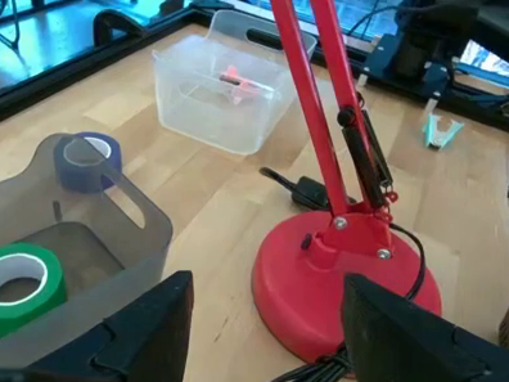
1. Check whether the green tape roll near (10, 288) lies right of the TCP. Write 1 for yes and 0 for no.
0
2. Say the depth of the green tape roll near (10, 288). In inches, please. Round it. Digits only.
11
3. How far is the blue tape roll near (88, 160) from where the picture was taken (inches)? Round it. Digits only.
12
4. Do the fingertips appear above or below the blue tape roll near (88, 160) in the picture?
below
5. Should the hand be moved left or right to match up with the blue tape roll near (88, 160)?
left
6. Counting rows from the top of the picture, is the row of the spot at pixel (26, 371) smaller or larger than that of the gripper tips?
larger
